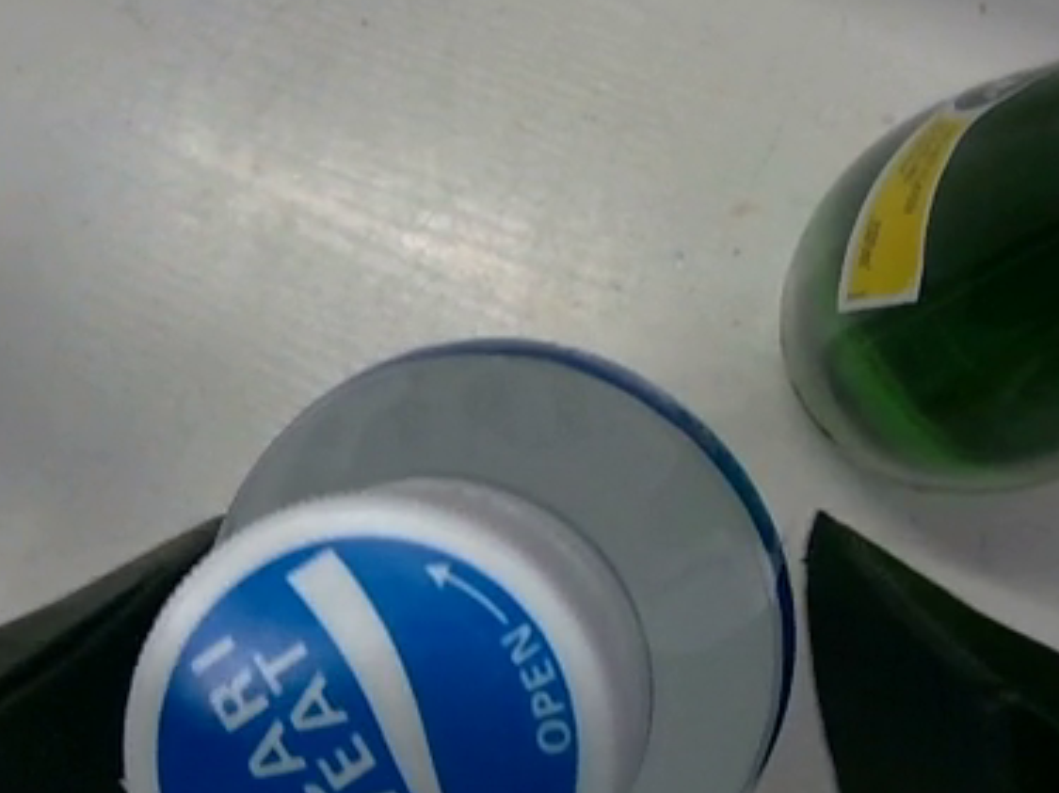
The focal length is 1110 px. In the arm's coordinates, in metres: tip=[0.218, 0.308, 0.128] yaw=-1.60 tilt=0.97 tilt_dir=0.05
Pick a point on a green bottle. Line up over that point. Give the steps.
Green bottle: pixel (1046, 255)
Where the gripper would land: (524, 550)
Offset right in the picture ~ 0.064 m
Offset up in the picture ~ 0.035 m
Picture right, in the arm's axes = (cos(yaw), sin(yaw)) = (cos(-1.60), sin(-1.60)) = (-0.029, -1.000)
Picture up, in the arm's axes = (-sin(yaw), cos(yaw)) = (1.000, -0.029)
Move = offset right * picture right + offset up * picture up = 0.064 * (-0.029, -1.000) + 0.035 * (1.000, -0.029) = (0.033, -0.065) m
Target = tip + move = (0.218, 0.308) + (0.033, -0.065) = (0.251, 0.243) m
Length of the move = sqrt(0.033**2 + (-0.065)**2) = 0.073 m
Lined up already (within 0.02 m)? 0.073 >= 0.02, so no
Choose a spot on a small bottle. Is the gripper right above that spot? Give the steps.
Small bottle: pixel (458, 698)
Where the gripper would land: (524, 550)
Offset right in the picture ~ 0.010 m, after correcting for the viewing angle (in raw pixels, the point is left of the landing spot)
Offset up in the picture ~ -0.006 m
Picture right, in the arm's axes = (cos(yaw), sin(yaw)) = (cos(-1.60), sin(-1.60)) = (-0.029, -1.000)
Picture up, in the arm's axes = (-sin(yaw), cos(yaw)) = (1.000, -0.029)
Move = offset right * picture right + offset up * picture up = 0.010 * (-0.029, -1.000) + (-0.006) * (1.000, -0.029) = (-0.006, -0.010) m
Target = tip + move = (0.218, 0.308) + (-0.006, -0.010) = (0.212, 0.298) m
Length of the move = sqrt((-0.006)**2 + (-0.010)**2) = 0.012 m
Lined up (within 0.02 m)? 0.012 < 0.02, so yes
